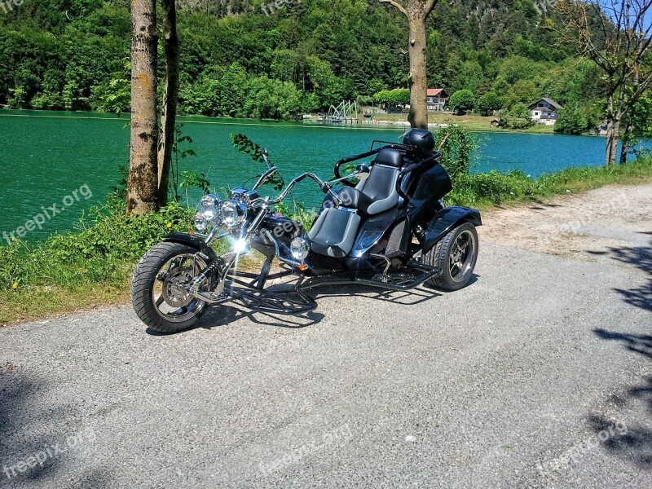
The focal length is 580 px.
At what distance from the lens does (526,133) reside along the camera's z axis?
250 feet

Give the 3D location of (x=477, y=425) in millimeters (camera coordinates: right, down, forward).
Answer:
(936, 1117, 3605)

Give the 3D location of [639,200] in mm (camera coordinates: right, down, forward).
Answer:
(7314, -1037, 13594)

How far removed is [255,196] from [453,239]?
249 cm

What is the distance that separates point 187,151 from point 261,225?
6260 millimetres

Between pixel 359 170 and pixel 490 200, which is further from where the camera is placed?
pixel 490 200

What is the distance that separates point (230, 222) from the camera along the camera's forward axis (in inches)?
185

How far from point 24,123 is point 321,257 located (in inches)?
1814

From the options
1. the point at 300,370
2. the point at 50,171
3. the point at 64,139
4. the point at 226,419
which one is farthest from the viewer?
the point at 64,139

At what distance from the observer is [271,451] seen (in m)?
3.21

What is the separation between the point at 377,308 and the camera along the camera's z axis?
225 inches

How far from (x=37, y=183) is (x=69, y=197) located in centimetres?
324

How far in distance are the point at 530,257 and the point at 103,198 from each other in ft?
39.4

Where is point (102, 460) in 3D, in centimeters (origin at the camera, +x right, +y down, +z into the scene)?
(-118, 113, 306)

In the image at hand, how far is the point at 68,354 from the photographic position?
4297mm

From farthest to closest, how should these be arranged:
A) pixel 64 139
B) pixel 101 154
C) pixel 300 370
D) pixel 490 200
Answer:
pixel 64 139 > pixel 101 154 > pixel 490 200 > pixel 300 370

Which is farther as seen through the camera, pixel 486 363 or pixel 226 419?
pixel 486 363

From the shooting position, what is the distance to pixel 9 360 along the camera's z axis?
415 cm

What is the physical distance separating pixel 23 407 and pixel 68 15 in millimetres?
72640

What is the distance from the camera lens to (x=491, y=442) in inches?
134

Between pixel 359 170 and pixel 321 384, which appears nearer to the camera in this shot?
pixel 321 384

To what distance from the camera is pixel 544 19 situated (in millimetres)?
21375

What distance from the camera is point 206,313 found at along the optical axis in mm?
5281
